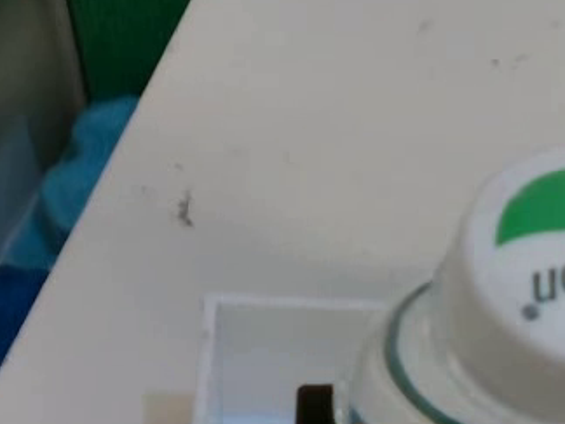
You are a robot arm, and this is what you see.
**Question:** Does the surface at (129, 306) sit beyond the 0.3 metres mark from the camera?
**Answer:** Yes.

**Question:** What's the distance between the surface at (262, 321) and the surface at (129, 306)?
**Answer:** I'd say 0.101 metres.

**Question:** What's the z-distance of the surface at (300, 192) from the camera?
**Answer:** Depth: 0.431 metres.

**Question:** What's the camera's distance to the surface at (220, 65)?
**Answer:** I'd say 0.473 metres.

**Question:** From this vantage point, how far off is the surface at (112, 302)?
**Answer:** I'd say 0.397 metres.

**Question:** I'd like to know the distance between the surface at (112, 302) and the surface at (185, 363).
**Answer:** Close to 0.039 metres.

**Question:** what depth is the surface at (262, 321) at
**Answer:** The camera is 0.310 metres from the surface at (262, 321).

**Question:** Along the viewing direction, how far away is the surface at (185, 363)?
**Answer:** That's 0.382 metres.

